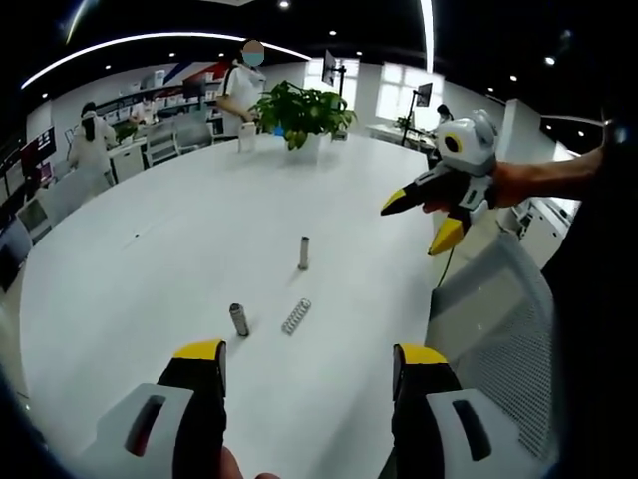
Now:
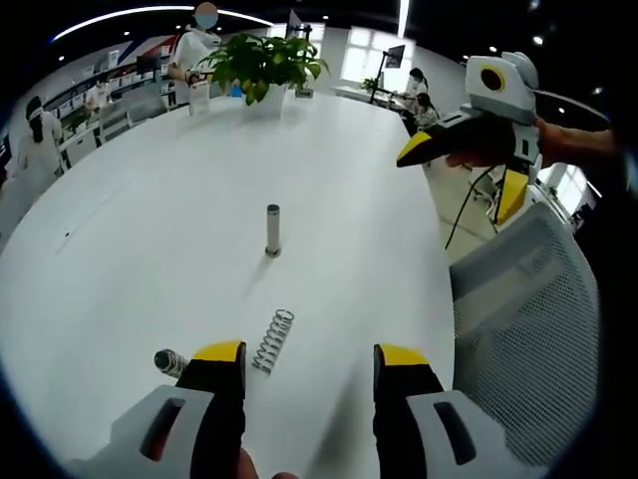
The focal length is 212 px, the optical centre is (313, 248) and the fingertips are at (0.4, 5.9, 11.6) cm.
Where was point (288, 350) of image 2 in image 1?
[302, 345]
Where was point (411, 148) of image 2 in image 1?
[391, 201]
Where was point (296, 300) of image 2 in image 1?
[316, 304]
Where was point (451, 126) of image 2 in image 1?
[423, 183]
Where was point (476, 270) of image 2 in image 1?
[450, 293]
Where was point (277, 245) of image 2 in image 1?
[306, 264]
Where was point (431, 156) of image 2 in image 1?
[408, 206]
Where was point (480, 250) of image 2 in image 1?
[456, 276]
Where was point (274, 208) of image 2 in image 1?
[306, 238]
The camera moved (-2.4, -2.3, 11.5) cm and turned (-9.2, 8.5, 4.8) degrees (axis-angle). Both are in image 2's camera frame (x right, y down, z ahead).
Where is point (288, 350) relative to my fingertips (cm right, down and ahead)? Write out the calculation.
Same point in image 1: (302, 345)
Lens distortion: too large to triangulate
Depth ≈ 15.2 cm
Right of the camera ≈ -2.0 cm
Down from the camera ≈ 8.0 cm
Offset = (right, down, depth) - fingertips = (-2.0, 8.0, 15.2) - (0.4, 5.9, 11.6) = (-2.4, 2.1, 3.6) cm
Would closing now pinch that exact spot? no
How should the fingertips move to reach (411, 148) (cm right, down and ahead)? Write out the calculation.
Same point in image 1: (391, 201)
Lens distortion: too large to triangulate
Depth ≈ 16.8 cm
Right of the camera ≈ 9.2 cm
Down from the camera ≈ -9.5 cm
Offset = (right, down, depth) - fingertips = (9.2, -9.5, 16.8) - (0.4, 5.9, 11.6) = (8.8, -15.4, 5.2) cm
Would closing now pinch that exact spot? no
